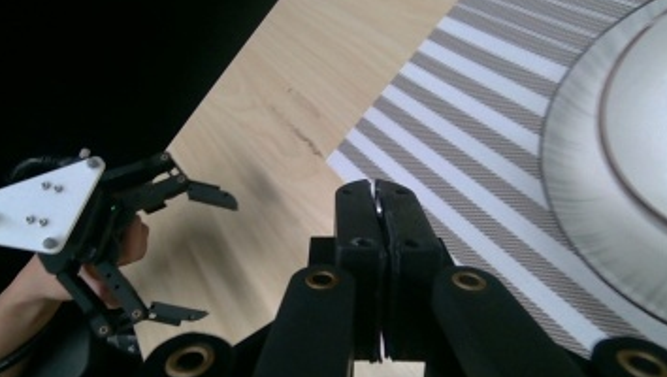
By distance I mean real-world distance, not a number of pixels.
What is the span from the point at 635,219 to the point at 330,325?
0.674 ft

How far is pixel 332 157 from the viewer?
0.34 m

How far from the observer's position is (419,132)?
0.30 m

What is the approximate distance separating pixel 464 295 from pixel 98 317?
28.2 cm

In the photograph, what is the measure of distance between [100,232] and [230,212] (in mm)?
124

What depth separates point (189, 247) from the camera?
40.7 cm

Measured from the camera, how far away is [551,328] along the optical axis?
218 millimetres

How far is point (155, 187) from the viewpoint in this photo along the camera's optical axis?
1.012ft

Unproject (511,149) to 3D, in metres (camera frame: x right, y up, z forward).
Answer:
(0.113, 0.025, 0.260)

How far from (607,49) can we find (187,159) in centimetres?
39.5

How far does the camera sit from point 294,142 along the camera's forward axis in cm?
37.1

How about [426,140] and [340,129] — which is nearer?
[426,140]

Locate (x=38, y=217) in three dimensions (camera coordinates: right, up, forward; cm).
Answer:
(-17.6, -1.7, 24.1)

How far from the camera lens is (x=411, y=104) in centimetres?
31.3

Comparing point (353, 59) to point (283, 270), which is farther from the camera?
point (353, 59)

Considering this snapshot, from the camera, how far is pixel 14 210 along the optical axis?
0.24 metres

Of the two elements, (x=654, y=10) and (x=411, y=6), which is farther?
(x=411, y=6)

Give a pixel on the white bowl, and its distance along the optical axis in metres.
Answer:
(654,134), 0.174 metres
